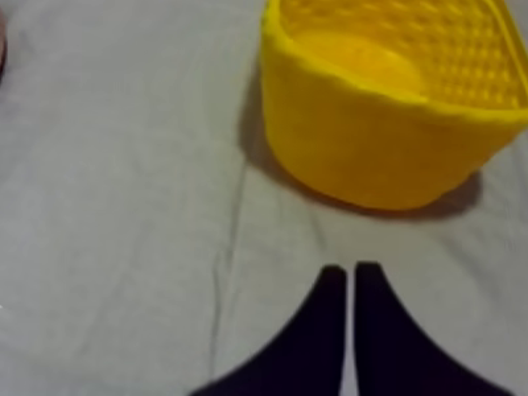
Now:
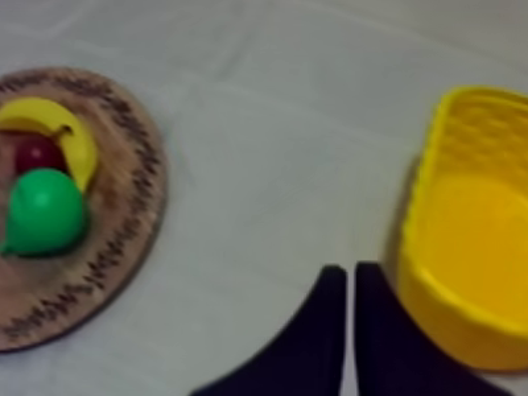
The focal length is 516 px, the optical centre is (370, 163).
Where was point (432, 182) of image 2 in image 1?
[292, 37]
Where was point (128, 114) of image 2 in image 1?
out of view
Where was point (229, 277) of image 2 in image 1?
[71, 137]
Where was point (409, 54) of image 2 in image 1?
out of view
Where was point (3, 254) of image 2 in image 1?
out of view
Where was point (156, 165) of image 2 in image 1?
out of view
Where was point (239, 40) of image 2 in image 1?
out of view
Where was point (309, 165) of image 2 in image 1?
[158, 31]
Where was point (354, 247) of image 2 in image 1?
[211, 99]
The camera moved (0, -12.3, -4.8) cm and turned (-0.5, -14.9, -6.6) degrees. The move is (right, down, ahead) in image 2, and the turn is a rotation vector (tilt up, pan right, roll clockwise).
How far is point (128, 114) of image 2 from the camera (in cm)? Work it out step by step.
Same point in image 1: out of view, so can't triangulate
Depth by eye ≈ 42.3 cm
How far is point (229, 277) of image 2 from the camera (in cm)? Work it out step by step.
Same point in image 1: (71, 137)
Lens distortion: too large to triangulate
Depth by eye ≈ 37.1 cm
